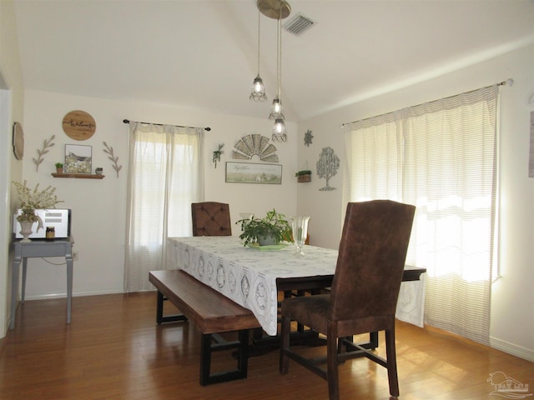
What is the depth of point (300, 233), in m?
2.656
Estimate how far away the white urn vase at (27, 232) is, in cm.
334.8
